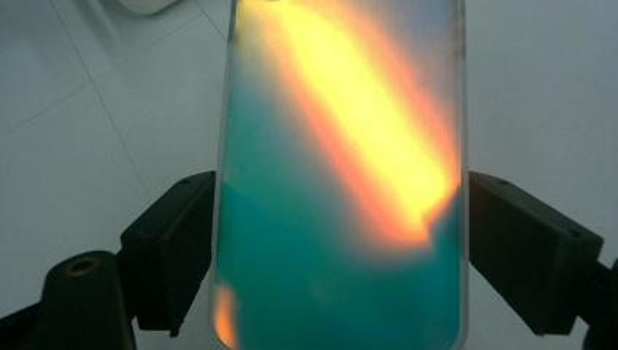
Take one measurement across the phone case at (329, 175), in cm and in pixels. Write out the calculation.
Physical size ≈ 6.7 cm
Edges: (217, 175), (467, 175)
Apparent size = 467 - 217 = 250 px
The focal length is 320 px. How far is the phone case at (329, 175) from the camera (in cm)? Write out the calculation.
Depth = focal length × physical size / apparent size = 320 × 6.7 / 250 = 8.6 cm
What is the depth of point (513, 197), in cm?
7.5
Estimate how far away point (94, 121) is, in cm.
20.6
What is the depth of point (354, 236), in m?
0.082
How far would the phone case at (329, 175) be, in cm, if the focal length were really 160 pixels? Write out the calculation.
Depth = focal length × physical size / apparent size = 160 × 6.7 / 250 = 4.3 cm
